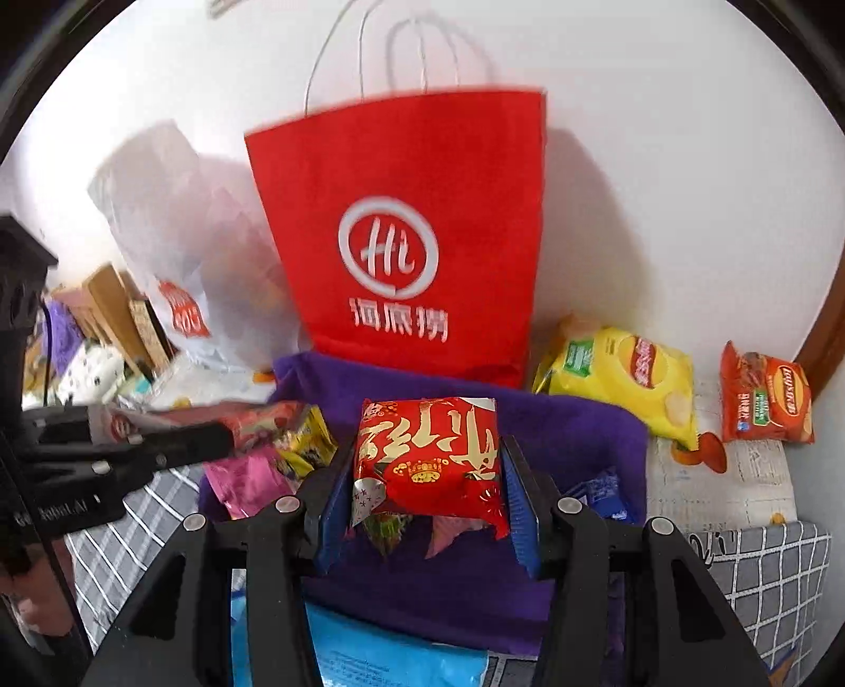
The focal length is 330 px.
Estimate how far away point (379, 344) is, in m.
0.309
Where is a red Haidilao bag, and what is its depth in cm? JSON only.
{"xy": [403, 208], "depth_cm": 20.7}
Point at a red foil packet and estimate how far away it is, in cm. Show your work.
Location: (426, 456)
Edges: (355, 462), (499, 468)
Span in pixels = √((499 - 355)² + (468 - 462)²) = 144 px
Real span ≈ 4.5 cm
Depth = focal length × real span / span in pixels = 330 × 4.5 / 144 = 10.3 cm
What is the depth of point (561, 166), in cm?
24.4
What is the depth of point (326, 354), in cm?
34.5
